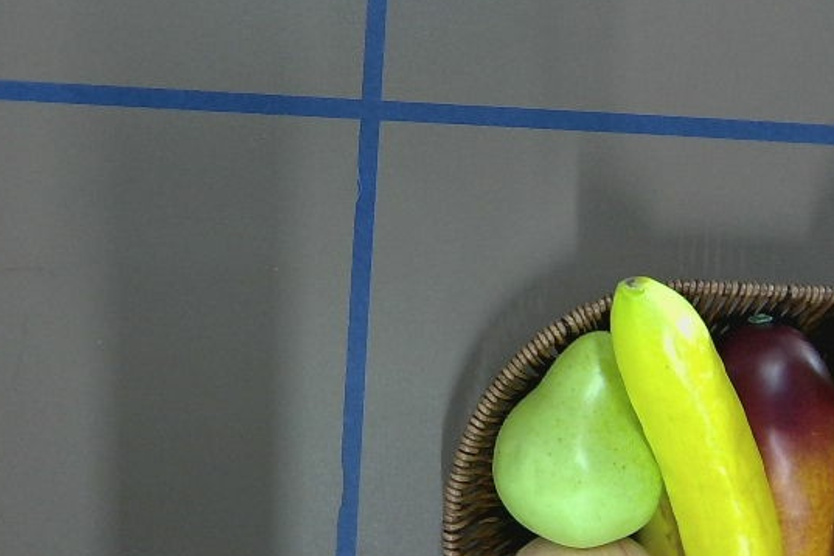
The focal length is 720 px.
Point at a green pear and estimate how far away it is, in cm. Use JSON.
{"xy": [576, 451], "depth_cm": 29.9}
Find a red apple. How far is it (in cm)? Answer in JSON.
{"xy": [791, 430], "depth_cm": 30.7}
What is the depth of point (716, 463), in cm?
28.7
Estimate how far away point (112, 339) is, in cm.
36.5
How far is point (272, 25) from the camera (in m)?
0.364
